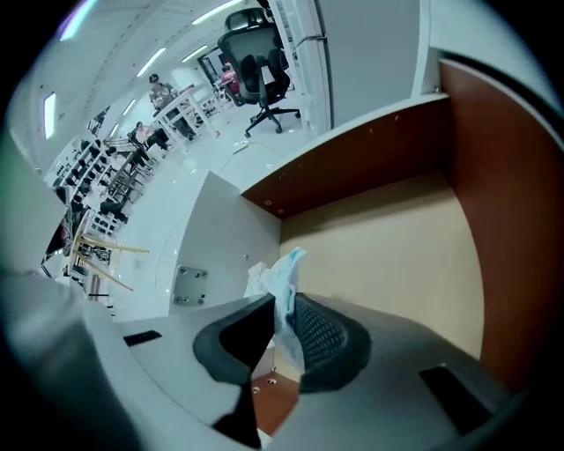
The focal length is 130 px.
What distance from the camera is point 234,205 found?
0.191 m

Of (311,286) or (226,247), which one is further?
(311,286)

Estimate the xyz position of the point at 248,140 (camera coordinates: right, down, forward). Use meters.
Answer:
(-0.405, -0.990, 1.336)

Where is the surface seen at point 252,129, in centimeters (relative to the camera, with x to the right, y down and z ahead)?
(-39.3, -123.2, 144.3)

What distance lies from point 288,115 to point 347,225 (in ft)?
6.104

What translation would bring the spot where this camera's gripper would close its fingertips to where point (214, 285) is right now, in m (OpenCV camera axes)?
(-0.074, 0.016, 0.032)

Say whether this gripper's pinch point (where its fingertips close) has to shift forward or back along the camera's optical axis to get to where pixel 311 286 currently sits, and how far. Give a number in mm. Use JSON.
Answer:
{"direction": "forward", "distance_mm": 81}

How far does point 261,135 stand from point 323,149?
1553 millimetres

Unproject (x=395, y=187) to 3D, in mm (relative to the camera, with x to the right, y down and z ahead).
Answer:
(152, -55, 146)

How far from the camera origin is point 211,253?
147 mm

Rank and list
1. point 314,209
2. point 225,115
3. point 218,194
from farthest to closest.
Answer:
1. point 225,115
2. point 314,209
3. point 218,194

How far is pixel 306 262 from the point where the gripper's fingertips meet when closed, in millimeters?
107

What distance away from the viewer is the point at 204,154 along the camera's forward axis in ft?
5.022

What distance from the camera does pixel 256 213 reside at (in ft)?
0.730

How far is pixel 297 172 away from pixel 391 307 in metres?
0.201

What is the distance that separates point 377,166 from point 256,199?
177 millimetres

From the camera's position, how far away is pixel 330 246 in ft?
0.624

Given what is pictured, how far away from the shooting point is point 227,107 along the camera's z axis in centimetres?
258.6

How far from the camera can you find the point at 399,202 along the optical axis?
0.141 metres

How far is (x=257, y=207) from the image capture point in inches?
8.92

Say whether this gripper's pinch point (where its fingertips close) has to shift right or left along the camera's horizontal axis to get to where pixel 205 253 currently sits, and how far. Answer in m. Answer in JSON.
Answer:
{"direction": "left", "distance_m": 0.084}

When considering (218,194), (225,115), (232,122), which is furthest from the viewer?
(225,115)

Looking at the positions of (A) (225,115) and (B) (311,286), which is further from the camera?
(A) (225,115)

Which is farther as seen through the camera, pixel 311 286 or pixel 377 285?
pixel 311 286

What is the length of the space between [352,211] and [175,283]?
23.6 cm

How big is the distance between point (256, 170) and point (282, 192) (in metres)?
0.991

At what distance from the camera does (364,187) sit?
16.5 centimetres
